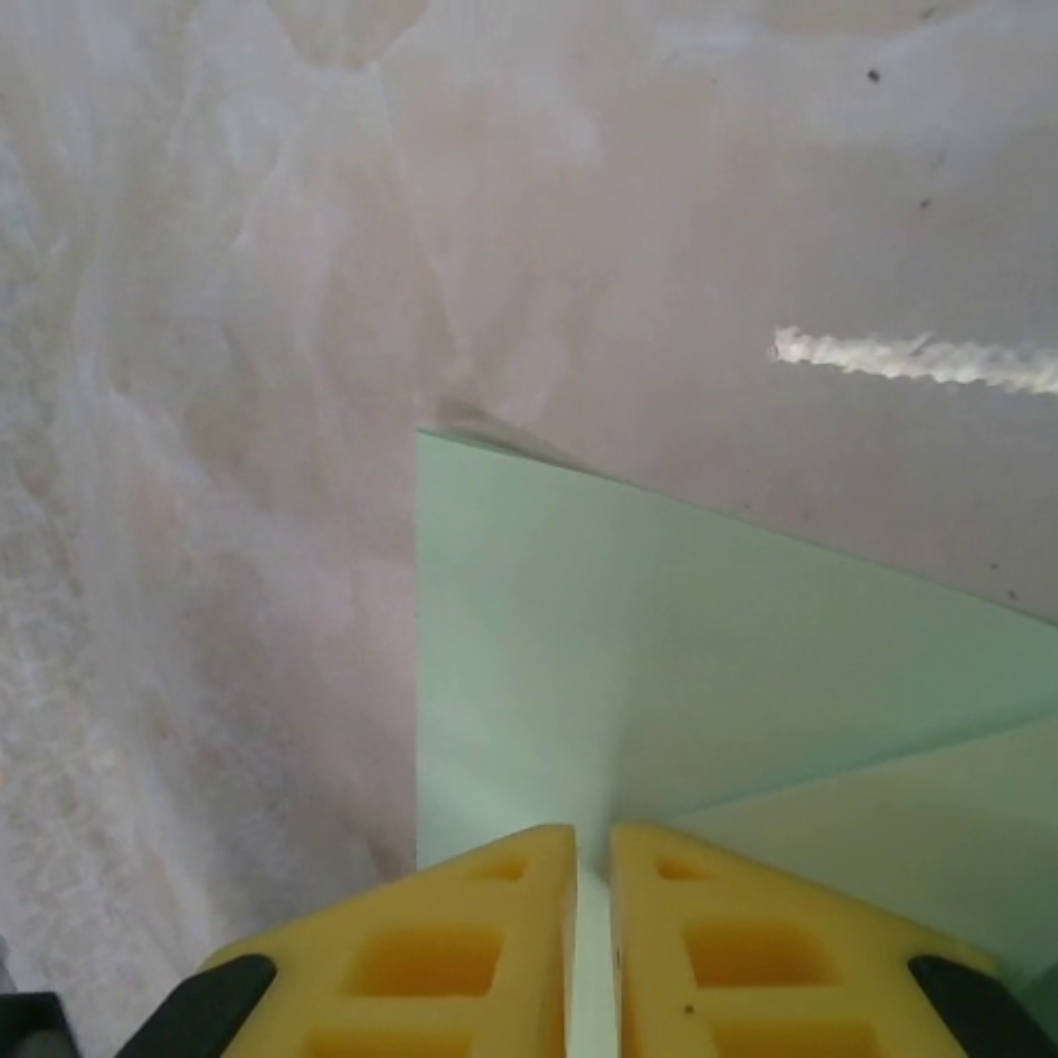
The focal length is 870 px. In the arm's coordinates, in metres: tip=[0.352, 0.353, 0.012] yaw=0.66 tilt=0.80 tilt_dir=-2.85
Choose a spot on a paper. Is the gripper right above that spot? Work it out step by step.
Paper: pixel (1019, 838)
Spot straight below the gripper: (617, 854)
Offset right in the image ≈ 0.041 m
Offset up in the image ≈ 0.018 m
Image right, in the arm's axes = (cos(yaw), sin(yaw)) = (cos(0.66), sin(0.66)) = (0.790, 0.613)
Image up, in the arm's axes = (-sin(yaw), cos(yaw)) = (-0.613, 0.790)
Move = offset right × image right + offset up × image up = 0.041 × (0.790, 0.613) + 0.018 × (-0.613, 0.790) = (0.021, 0.039) m
Target = tip + move = (0.352, 0.353) + (0.021, 0.039) = (0.373, 0.392) m
Distance to move = √(0.021² + 0.039²) = 0.044 m
Lined up (within 0.02 m)? 0.044 ≥ 0.02, so no
